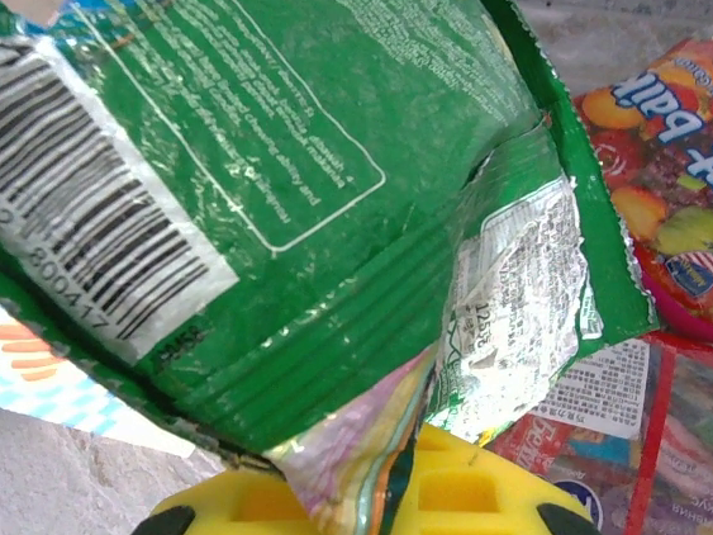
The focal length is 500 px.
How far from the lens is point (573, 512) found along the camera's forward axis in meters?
0.061

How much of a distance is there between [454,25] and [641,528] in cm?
26.9

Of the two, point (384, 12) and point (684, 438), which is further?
point (684, 438)

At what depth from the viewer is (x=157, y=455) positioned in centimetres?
37.2

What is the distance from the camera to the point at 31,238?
54 millimetres

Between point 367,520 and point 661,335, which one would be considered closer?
point 367,520

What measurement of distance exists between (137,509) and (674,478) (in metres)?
0.348

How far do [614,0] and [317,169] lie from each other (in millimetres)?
540

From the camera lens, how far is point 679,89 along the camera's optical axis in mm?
340

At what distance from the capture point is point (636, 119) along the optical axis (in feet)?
1.120

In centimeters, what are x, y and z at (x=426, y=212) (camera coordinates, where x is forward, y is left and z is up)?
(6.6, -0.9, 0.7)

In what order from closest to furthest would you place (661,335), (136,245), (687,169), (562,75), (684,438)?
(136,245), (684,438), (661,335), (687,169), (562,75)

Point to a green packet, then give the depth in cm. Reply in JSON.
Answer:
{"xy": [269, 174], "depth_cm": 5.9}

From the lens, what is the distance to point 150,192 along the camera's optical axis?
55mm

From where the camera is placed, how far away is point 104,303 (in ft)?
0.178

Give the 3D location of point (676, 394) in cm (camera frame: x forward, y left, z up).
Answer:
(27.4, -17.9, -7.1)

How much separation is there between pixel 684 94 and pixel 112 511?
50.6cm

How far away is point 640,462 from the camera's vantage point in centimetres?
26.1
